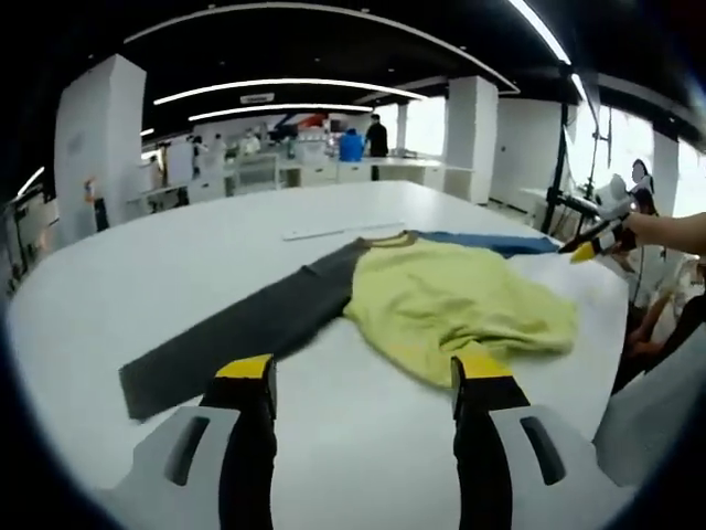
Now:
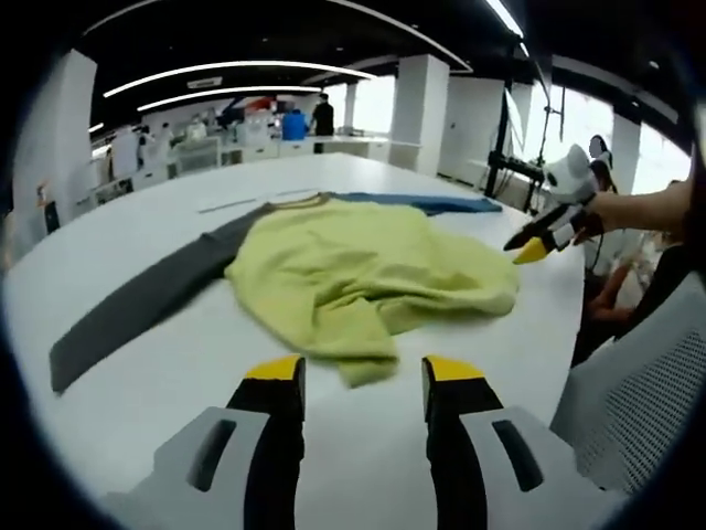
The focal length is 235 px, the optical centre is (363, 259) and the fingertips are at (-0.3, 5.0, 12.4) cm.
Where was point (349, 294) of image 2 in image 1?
[461, 337]
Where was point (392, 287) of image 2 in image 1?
[495, 333]
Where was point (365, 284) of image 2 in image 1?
[476, 329]
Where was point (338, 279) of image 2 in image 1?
[453, 325]
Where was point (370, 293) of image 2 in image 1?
[478, 337]
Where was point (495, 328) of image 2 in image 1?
[561, 364]
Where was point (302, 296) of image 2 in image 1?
[424, 339]
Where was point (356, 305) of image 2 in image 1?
[470, 347]
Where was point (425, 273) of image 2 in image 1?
[515, 319]
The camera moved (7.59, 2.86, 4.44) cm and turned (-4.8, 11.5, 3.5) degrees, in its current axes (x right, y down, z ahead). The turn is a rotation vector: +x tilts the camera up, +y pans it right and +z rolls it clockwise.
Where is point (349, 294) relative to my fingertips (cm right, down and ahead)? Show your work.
In image 1: (461, 337)
Lens distortion: too large to triangulate
Depth by eye ≈ 20.7 cm
Right of the camera = (x - centre x) * depth / focal length = (349 - 363) * 20.7 / 235 = -1.2 cm
Down from the camera = (y - centre y) * depth / focal length = (294 - 259) * 20.7 / 235 = 3.1 cm
From the fingertips = (right, down, depth) - fingertips = (-1.2, 3.1, 20.7) - (-0.3, 5.0, 12.4) = (-0.9, -1.9, 8.3) cm
Between the fingers? no
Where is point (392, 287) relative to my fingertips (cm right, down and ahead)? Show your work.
In image 1: (495, 333)
Lens distortion: too large to triangulate
Depth by eye ≈ 20.1 cm
Right of the camera = (x - centre x) * depth / focal length = (392 - 363) * 20.1 / 235 = 2.5 cm
Down from the camera = (y - centre y) * depth / focal length = (287 - 259) * 20.1 / 235 = 2.4 cm
From the fingertips = (right, down, depth) - fingertips = (2.5, 2.4, 20.1) - (-0.3, 5.0, 12.4) = (2.8, -2.6, 7.7) cm
Between the fingers? no
